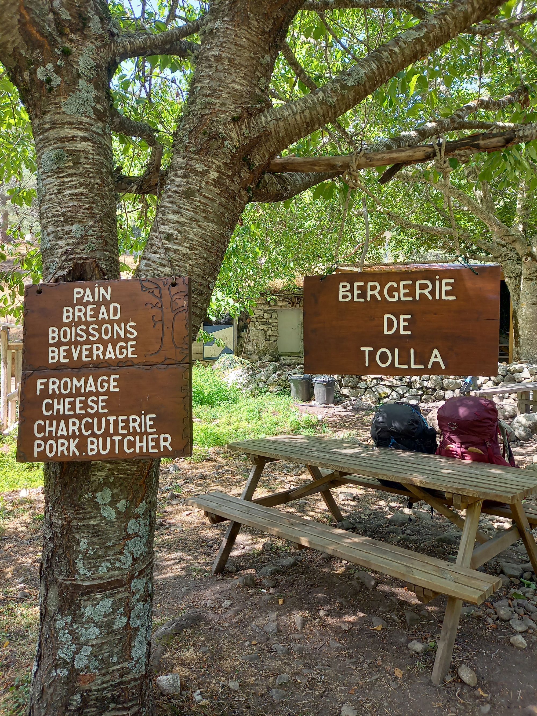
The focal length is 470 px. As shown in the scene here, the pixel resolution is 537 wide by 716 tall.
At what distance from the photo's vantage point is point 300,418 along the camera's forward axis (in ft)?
26.9

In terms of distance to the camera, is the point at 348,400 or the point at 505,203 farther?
the point at 505,203

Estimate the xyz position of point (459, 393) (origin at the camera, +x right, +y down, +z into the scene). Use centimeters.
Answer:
(374, 69, 927)

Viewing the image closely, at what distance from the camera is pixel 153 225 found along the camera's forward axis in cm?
193

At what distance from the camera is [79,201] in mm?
1842

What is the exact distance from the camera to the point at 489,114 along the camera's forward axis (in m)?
5.75

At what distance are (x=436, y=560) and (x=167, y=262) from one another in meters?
2.02

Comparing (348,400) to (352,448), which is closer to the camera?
(352,448)

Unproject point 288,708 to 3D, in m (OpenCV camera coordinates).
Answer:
(0.09, 1.58, 2.13)

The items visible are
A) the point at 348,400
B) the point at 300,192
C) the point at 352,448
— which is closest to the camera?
the point at 300,192

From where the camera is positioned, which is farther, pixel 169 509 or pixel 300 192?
pixel 169 509

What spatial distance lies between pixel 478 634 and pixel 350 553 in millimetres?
895

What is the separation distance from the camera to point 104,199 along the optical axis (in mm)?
1906

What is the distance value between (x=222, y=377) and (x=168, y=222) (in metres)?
9.53

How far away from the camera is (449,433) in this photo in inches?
137

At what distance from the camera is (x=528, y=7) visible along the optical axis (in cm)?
402

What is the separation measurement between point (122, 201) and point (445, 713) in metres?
4.16

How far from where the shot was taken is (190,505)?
3844mm

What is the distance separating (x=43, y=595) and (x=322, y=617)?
1.68 m

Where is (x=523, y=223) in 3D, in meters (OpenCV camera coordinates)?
(5.65, -2.97, 10.45)

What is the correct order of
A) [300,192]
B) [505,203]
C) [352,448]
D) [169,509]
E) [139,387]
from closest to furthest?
[139,387] → [300,192] → [352,448] → [169,509] → [505,203]

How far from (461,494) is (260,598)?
1.44m

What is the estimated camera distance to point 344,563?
3.45m
